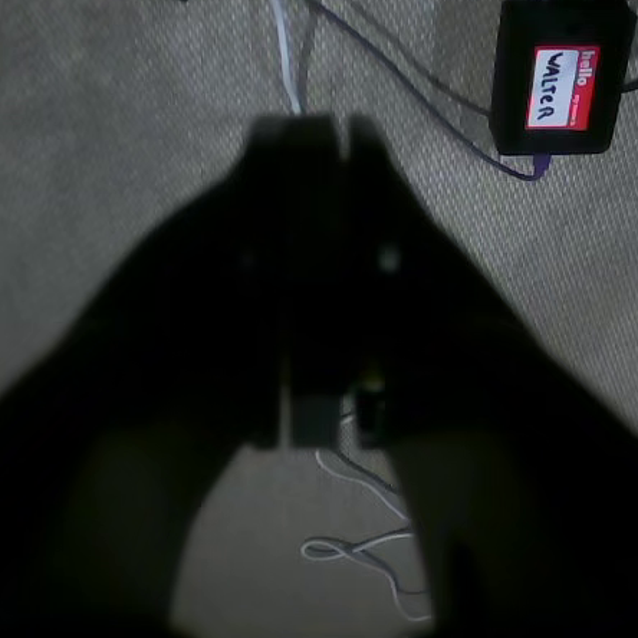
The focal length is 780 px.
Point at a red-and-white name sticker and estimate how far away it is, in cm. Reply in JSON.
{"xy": [561, 84], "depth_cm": 62.5}
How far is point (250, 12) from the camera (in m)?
0.64
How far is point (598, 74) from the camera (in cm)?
61.5
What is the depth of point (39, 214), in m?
0.76
